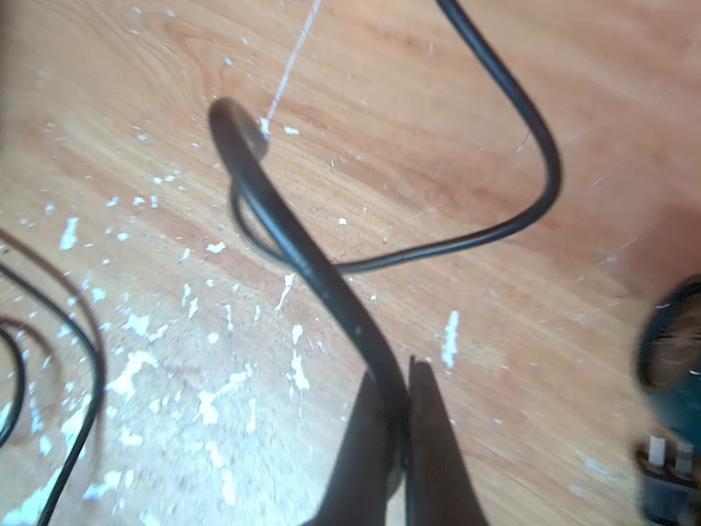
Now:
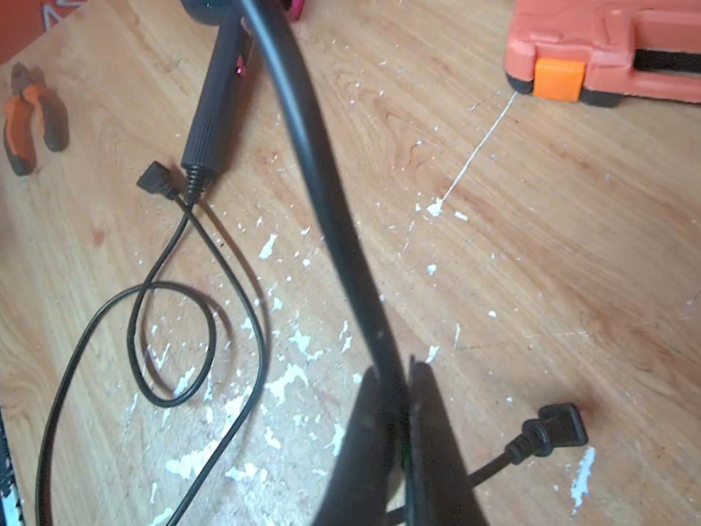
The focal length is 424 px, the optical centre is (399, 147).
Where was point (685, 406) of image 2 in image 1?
[527, 244]
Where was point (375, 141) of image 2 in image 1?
[175, 73]
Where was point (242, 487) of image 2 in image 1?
[107, 501]
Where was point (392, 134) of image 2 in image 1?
[194, 59]
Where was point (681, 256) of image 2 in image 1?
[507, 109]
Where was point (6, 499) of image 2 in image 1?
out of view
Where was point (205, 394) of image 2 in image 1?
[32, 426]
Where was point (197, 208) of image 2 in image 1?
out of view
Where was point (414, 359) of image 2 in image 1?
[271, 295]
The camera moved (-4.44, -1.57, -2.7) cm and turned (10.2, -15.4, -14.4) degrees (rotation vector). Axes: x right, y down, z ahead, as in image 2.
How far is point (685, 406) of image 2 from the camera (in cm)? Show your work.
Same point in image 1: (527, 244)
Lens distortion: small, but non-square pixels can throw off triangulation
Depth ≈ 24.1 cm
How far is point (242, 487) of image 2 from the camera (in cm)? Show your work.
Same point in image 1: (107, 501)
Lens distortion: small, but non-square pixels can throw off triangulation
Depth ≈ 27.2 cm
